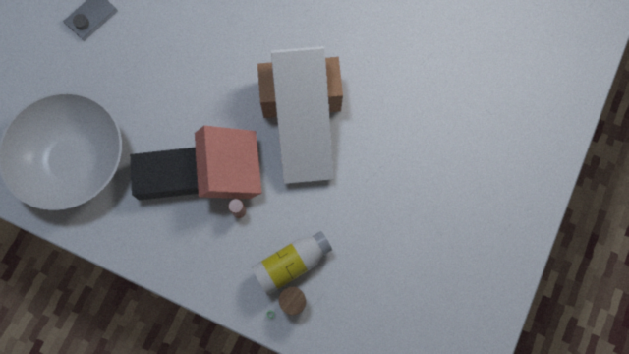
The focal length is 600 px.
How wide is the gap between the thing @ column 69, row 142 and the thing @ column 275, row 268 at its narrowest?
0.218m

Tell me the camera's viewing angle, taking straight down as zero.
14 degrees

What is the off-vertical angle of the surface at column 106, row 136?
49 degrees

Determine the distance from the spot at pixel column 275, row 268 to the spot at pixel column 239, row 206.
0.096m

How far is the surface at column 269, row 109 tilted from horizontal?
90 degrees

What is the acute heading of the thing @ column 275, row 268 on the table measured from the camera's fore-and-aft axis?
58 degrees

